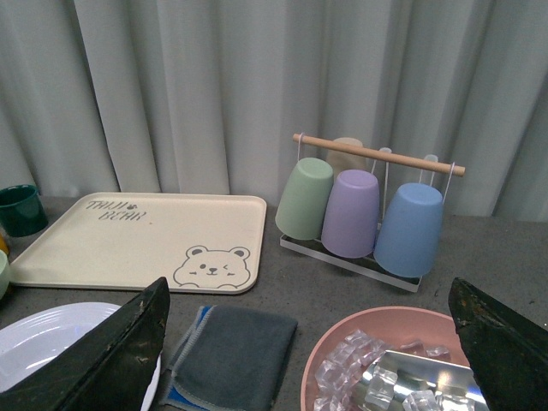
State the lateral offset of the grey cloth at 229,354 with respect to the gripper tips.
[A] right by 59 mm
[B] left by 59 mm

[B]

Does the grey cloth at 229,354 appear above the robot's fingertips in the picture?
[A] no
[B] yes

[A]

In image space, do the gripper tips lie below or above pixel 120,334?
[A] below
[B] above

[B]

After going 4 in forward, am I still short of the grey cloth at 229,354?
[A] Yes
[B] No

[A]

